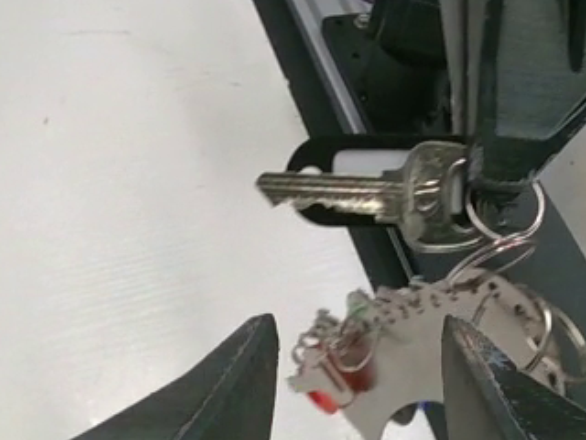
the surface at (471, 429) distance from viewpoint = 10.8 centimeters.
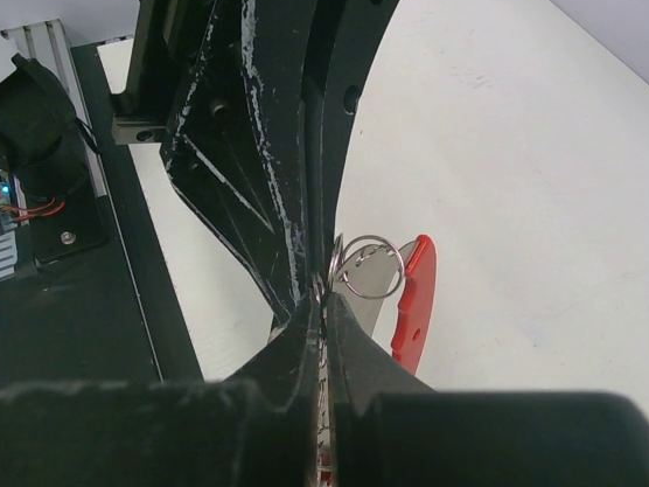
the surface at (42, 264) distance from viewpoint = 45.5 centimeters.
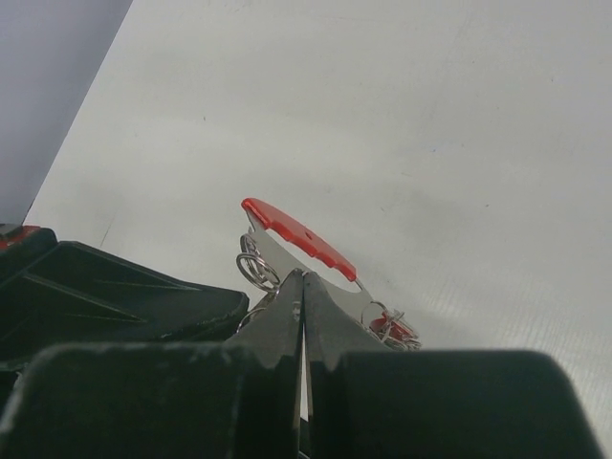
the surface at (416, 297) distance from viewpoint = 35.2 centimeters.
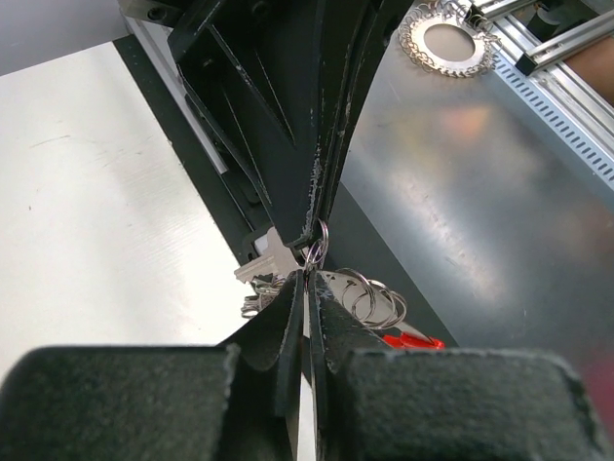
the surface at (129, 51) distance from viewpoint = 57.8 centimeters.
